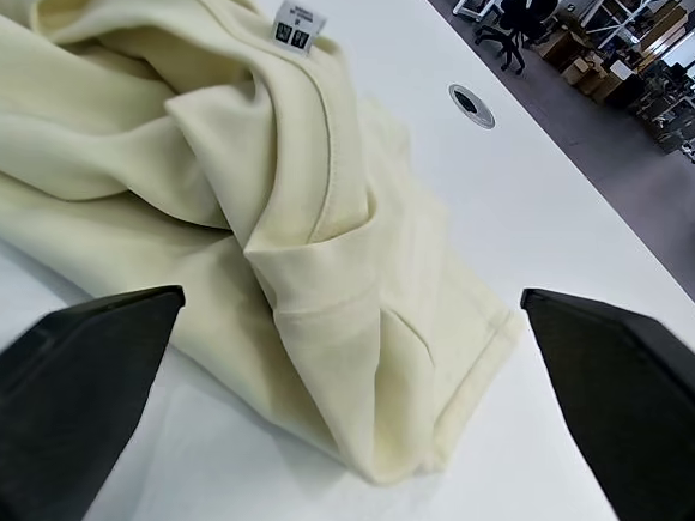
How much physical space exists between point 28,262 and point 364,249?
4.33 inches

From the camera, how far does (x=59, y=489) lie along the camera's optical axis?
0.186 feet

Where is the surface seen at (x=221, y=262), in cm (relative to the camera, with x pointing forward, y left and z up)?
(13.4, 4.6, -0.1)

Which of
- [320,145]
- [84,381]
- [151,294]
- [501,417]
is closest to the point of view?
[84,381]

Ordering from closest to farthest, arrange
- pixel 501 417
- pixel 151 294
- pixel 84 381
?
1. pixel 84 381
2. pixel 151 294
3. pixel 501 417

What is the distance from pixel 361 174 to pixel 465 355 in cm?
11.2

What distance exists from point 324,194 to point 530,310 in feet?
0.235

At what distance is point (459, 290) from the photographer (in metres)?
0.208

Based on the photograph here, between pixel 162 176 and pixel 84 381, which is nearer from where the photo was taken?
pixel 84 381

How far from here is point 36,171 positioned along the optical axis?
0.122 metres

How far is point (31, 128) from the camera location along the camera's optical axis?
0.397 ft

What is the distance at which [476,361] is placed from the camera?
0.186 meters

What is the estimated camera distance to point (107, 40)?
0.152 meters

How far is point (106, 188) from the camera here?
128 millimetres

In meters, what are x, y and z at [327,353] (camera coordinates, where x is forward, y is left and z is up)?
(0.115, 0.006, -0.030)

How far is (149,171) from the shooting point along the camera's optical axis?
0.423ft

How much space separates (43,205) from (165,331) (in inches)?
2.85

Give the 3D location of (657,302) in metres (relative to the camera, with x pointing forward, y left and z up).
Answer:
(0.339, -0.296, -0.040)

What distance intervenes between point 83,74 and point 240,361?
0.406ft

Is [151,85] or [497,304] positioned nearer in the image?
[151,85]

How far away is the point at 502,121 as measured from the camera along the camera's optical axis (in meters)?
0.398

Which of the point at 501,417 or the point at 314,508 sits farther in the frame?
the point at 501,417
